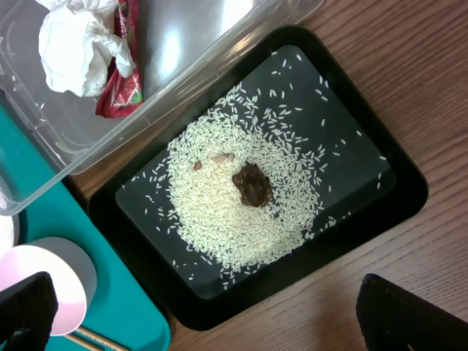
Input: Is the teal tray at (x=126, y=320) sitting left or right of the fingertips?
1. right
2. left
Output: 2.
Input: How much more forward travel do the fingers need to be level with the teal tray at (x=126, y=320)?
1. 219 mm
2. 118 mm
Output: 1.
